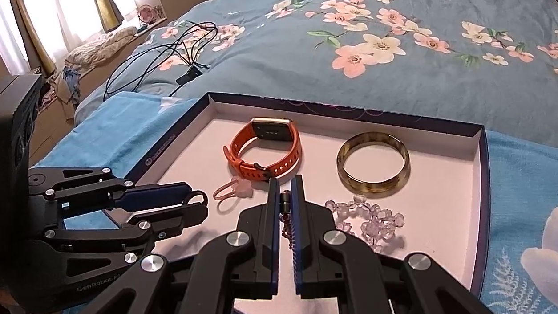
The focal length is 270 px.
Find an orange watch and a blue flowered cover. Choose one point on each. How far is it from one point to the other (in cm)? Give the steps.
Orange watch: at (264, 128), depth ≈ 26.5 cm
Blue flowered cover: at (418, 24), depth ≈ 60.6 cm
Offset across the image ≈ 44.1 cm
Depth offset = 60.6 − 26.5 = 34.1 cm
Total distance = √(offset across the image² + depth offset²) = √(44.1² + 34.1²) = 55.7 cm
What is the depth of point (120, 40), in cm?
191.6
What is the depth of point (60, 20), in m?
1.657
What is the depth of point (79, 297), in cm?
8.2
